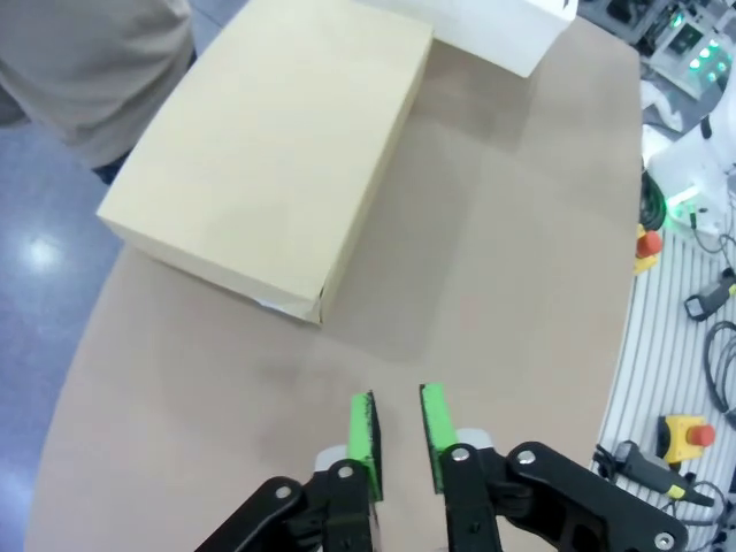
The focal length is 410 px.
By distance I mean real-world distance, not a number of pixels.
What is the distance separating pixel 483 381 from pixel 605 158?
1.251 feet

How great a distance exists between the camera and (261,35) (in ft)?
1.184

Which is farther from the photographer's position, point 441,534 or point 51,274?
point 51,274

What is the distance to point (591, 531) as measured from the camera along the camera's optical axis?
7.3 centimetres

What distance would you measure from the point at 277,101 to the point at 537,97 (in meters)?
0.395

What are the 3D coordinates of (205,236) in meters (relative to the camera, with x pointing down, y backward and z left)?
(-0.049, -0.308, 0.135)

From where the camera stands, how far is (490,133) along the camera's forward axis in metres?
0.502

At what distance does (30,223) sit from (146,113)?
1.260m

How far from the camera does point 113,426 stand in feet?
1.217

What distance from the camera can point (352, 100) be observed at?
0.352 m

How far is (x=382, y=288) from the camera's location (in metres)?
0.438

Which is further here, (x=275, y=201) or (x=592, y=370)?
(x=592, y=370)

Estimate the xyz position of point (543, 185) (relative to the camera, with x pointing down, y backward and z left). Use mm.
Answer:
(-146, -494, -216)

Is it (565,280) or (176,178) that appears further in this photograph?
(565,280)

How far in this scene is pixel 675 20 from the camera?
4.573 ft

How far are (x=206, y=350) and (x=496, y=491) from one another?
0.373 meters

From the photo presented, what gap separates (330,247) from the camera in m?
0.319

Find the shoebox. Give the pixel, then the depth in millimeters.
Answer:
[273,155], 330 millimeters
